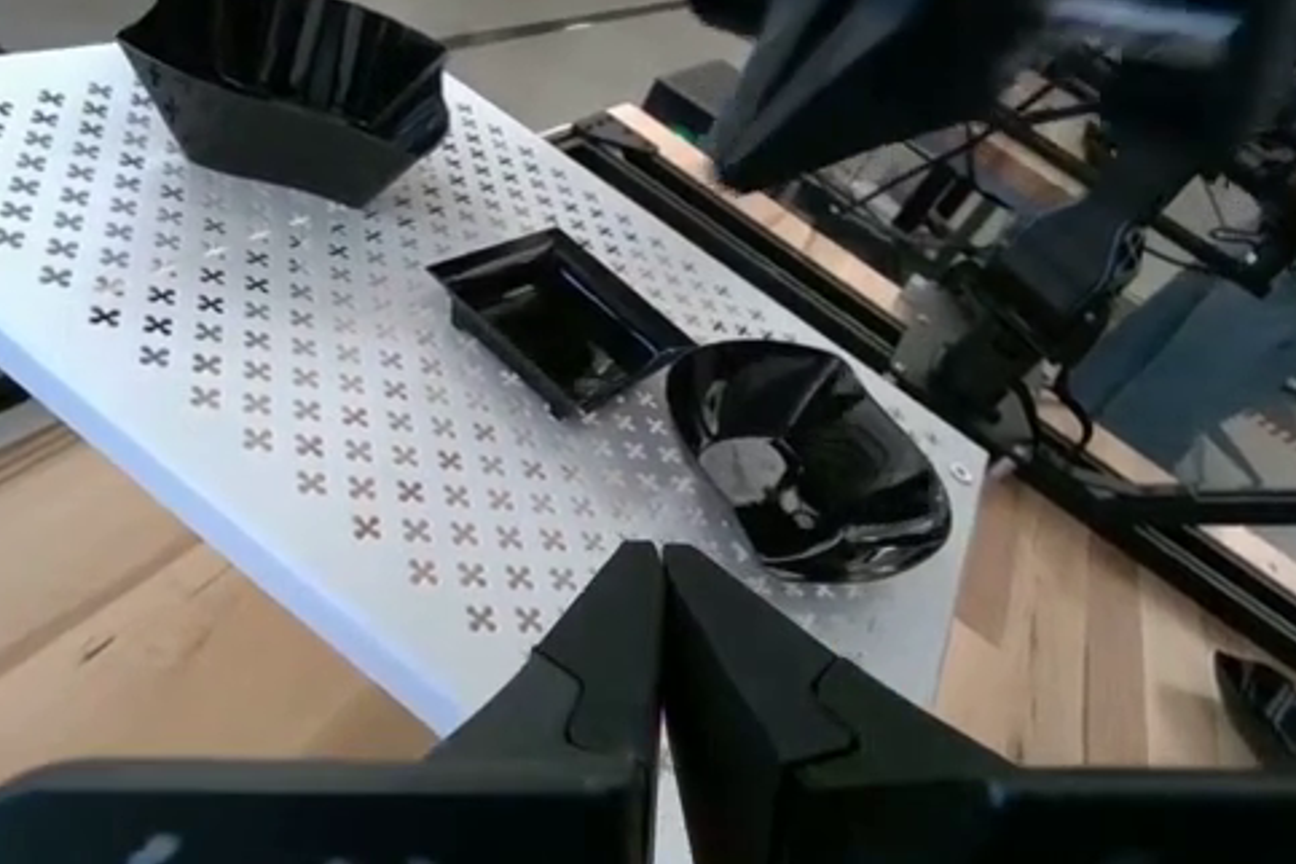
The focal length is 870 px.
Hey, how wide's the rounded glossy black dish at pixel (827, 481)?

8.1 cm wide.

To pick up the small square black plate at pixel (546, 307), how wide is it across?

Maybe 6.0 cm.

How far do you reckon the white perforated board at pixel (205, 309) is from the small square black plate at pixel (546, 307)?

About 9.6 cm.

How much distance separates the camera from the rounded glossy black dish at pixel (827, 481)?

Roughly 24.3 cm from the viewpoint.

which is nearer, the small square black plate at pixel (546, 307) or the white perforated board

The white perforated board is closer.

